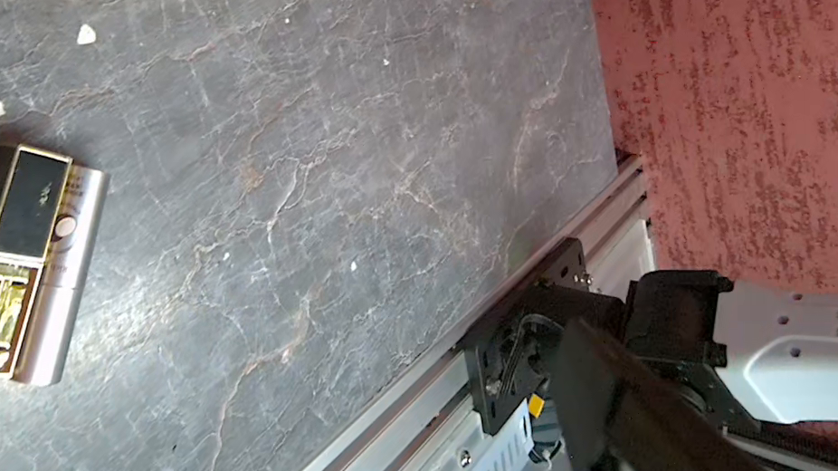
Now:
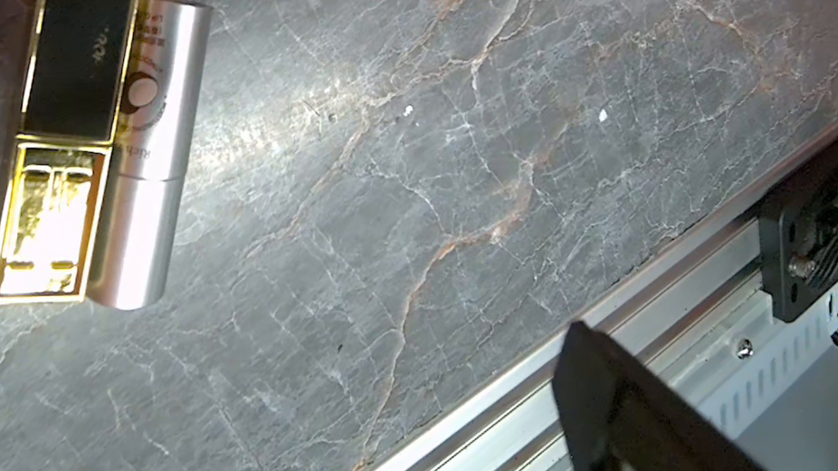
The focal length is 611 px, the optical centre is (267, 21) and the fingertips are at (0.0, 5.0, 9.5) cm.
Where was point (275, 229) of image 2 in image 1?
[133, 343]
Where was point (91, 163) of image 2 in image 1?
[28, 274]
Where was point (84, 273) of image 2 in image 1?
[14, 357]
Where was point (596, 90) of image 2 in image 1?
[348, 247]
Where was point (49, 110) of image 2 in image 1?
[6, 236]
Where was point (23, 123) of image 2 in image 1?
out of view
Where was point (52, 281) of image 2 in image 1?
out of view
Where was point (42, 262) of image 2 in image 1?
out of view
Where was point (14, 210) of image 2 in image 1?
out of view
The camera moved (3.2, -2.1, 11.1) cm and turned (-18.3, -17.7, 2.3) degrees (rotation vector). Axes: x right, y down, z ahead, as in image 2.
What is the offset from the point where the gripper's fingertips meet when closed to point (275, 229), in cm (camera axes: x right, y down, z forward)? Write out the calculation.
Match in image 1: (133, 343)
Lens distortion: small, but non-square pixels can throw off triangulation
Depth: about 19.8 cm
Right of the camera: about 0.3 cm
Down from the camera: about 6.3 cm
From the fingertips = (right, down, depth) - fingertips = (0.3, 6.3, 19.8) - (0.0, 5.0, 9.5) = (0.3, 1.3, 10.3) cm
Between the fingers? no
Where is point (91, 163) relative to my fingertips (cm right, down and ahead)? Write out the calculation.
Match in image 1: (28, 274)
Lens distortion: small
With the camera's turn undone = (28, 274) rotated by (18.3, 17.7, -2.3) degrees = (244, 60)
Disparity in x = 244 - 91 = 153 px
Pixels from centre = 244 - 267 = -23 px
Depth = (focal length * move right - pixels from centre * move ahead) / disparity = (611 * 3.2 - (-23) * 11.1) / 153 = (1955.2 - (-255.3)) / 153 = 2210.5 / 153 = 14.4 cm
Right of the camera: about -4.2 cm
Down from the camera: about 3.2 cm
From the fingertips = (right, down, depth) - fingertips = (-4.2, 3.2, 14.4) - (0.0, 5.0, 9.5) = (-4.2, -1.8, 4.9) cm
Between the fingers? no
